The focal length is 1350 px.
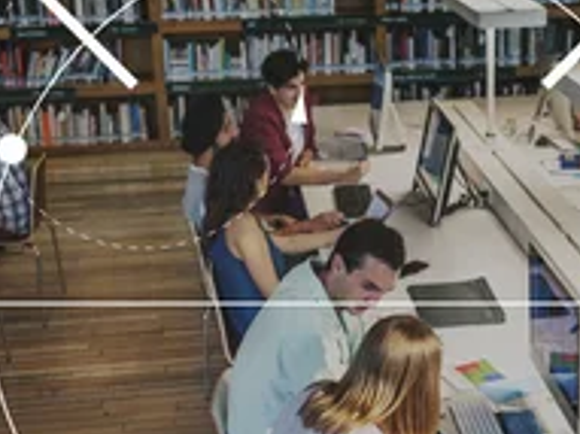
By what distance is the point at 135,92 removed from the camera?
846cm

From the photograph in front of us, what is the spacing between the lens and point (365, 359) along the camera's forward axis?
9.09ft

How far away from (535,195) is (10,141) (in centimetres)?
194

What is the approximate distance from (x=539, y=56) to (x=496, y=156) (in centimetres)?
267

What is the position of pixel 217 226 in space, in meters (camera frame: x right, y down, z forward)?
(-0.22, 0.03, 4.23)

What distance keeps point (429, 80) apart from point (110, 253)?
248 centimetres

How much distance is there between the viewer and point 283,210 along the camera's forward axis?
5513mm

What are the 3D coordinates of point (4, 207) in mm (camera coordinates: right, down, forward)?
(-1167, -32, 5738)

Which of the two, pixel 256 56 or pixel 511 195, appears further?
pixel 256 56

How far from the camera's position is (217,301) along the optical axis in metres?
4.16

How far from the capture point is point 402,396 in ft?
9.10

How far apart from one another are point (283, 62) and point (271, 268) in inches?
58.5

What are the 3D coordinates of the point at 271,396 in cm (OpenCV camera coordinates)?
(-4, 44, 330)

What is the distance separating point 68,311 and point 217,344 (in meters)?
0.79

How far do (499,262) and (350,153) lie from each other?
4.89ft

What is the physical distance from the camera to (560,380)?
10.6 ft

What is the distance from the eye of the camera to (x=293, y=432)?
9.10ft

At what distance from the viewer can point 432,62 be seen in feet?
26.9

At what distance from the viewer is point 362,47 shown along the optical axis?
323 inches
